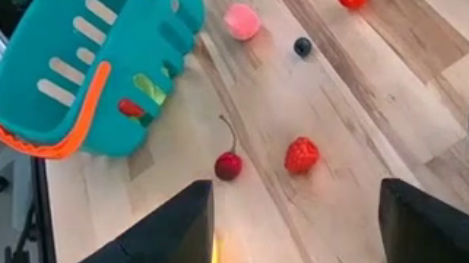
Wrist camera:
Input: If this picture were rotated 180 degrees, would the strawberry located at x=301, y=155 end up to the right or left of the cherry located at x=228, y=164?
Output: Left.
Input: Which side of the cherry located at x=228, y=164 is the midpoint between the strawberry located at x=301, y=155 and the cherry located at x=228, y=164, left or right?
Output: Right.
